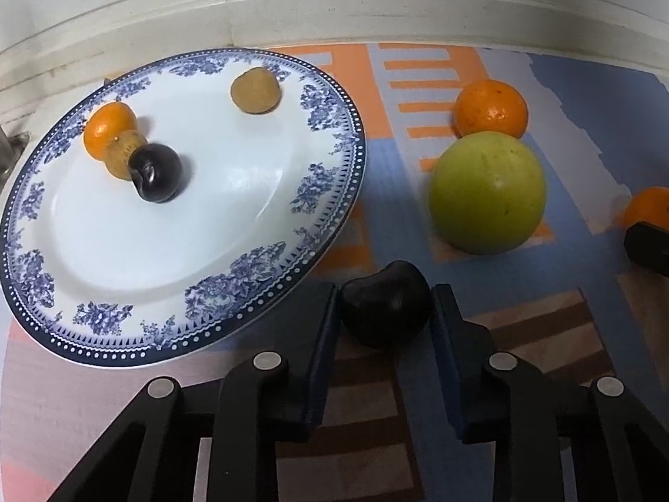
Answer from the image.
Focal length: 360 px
<question>Grasp planning: width of the dark plum (mm)? Tell me briefly.</question>
<answer>About 28 millimeters, judging by the image.</answer>
<question>Could you estimate how far the blue-rimmed plate is from the camera (mm)? Answer in a sentence.</question>
<answer>That's 159 millimeters.</answer>
<question>From the camera, how far is the green fruit (mm)? Answer in a sentence.</question>
<answer>The depth is 124 millimeters.</answer>
